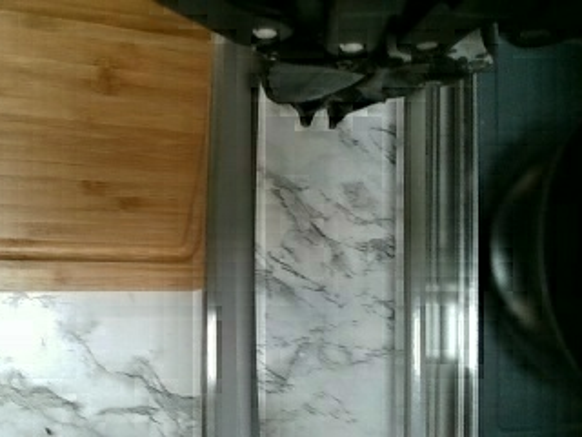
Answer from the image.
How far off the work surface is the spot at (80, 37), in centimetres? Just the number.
2.1

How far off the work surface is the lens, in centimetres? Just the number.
30.1

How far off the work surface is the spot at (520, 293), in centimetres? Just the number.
7.3

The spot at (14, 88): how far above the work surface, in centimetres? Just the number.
2.1

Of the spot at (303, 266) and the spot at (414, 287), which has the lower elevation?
spot at (303, 266)

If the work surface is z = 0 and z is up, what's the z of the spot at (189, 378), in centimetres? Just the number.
0.0

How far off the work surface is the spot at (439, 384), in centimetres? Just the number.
3.7

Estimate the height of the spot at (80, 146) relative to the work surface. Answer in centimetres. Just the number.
2.0

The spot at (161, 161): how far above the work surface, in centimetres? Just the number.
2.0

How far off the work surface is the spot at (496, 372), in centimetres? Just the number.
4.1

